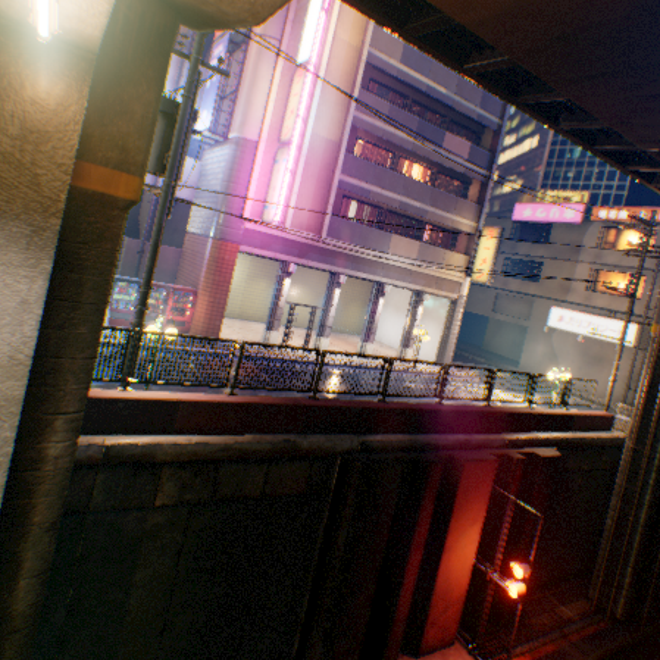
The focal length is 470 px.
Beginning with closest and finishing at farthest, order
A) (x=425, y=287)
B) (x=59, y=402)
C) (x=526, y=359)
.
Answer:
1. (x=59, y=402)
2. (x=425, y=287)
3. (x=526, y=359)

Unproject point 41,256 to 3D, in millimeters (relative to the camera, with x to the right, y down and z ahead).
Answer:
(-3569, -956, 6012)

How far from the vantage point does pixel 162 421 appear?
10280 mm

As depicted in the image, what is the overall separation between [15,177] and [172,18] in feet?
10.0

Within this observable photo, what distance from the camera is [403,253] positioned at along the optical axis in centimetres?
2523

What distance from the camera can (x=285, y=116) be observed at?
20.0 m

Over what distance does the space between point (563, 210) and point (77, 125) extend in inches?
1375

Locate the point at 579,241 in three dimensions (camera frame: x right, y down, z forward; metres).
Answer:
(18.00, -6.44, 32.31)

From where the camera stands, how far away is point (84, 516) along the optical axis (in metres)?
9.82

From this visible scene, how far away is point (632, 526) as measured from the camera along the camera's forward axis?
58.8ft

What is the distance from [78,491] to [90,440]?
102 cm

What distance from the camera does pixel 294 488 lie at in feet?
39.7

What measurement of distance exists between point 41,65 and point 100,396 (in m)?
6.09

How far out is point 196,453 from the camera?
10.4 m

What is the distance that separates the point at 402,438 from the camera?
43.9ft

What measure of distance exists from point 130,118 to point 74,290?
248 cm

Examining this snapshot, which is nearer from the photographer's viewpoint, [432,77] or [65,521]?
[65,521]

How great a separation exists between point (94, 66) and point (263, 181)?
50.3 feet

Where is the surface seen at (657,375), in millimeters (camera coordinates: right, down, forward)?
(12498, 1657, 17451)

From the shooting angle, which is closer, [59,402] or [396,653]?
[59,402]

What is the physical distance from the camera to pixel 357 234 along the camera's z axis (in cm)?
2353

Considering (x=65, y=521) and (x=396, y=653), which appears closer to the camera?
(x=65, y=521)

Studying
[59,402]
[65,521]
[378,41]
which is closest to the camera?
[59,402]
